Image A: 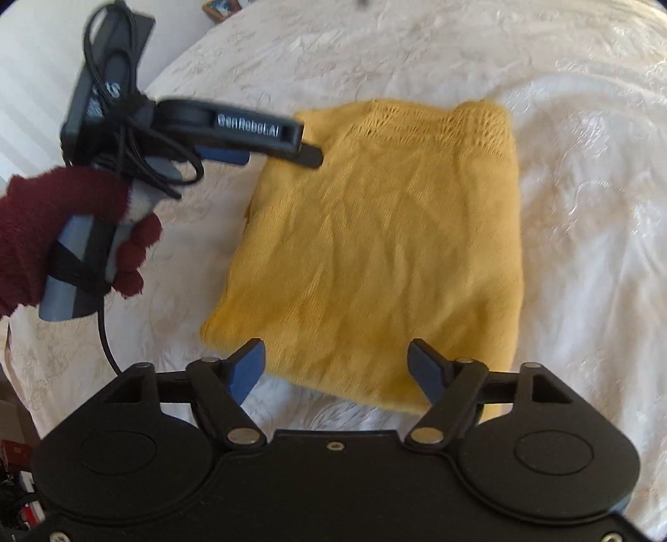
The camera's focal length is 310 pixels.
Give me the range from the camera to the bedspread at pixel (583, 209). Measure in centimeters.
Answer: approximately 16.1 cm
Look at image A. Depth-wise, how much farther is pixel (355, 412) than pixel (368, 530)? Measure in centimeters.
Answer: approximately 13.3 cm
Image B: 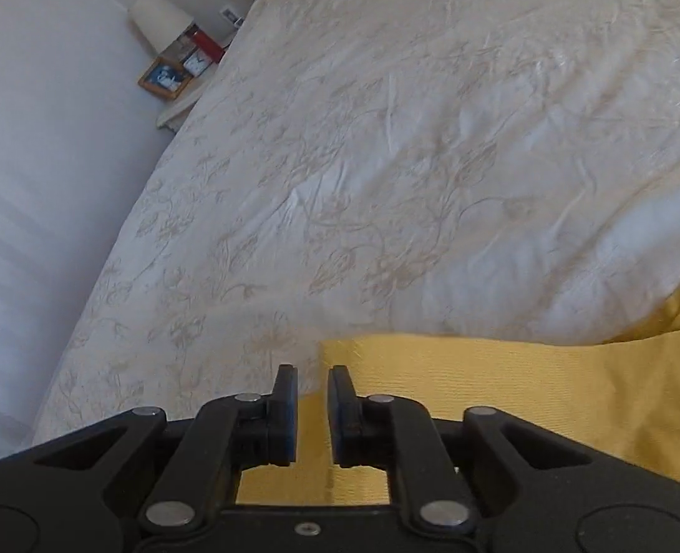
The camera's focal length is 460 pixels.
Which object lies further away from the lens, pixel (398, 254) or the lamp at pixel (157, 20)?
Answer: the lamp at pixel (157, 20)
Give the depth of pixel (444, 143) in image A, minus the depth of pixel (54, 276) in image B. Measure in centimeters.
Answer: -114.3 cm
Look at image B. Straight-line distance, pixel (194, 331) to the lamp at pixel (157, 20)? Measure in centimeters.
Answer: approximately 150.3 cm
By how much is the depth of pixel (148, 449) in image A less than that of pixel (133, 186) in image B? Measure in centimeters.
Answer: 158.6 cm
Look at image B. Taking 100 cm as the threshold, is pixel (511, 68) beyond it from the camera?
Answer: nope
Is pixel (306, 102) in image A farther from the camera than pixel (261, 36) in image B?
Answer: nope
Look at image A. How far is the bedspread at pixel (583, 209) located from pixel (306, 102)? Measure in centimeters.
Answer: approximately 29.6 cm
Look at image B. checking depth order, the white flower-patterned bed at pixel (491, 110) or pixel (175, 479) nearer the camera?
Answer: pixel (175, 479)
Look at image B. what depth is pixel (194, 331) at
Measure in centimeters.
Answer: approximately 58.7 cm
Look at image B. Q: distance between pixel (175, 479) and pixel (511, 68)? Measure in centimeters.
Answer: approximately 54.2 cm
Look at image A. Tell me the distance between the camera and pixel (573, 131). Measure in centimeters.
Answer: approximately 18.4 cm
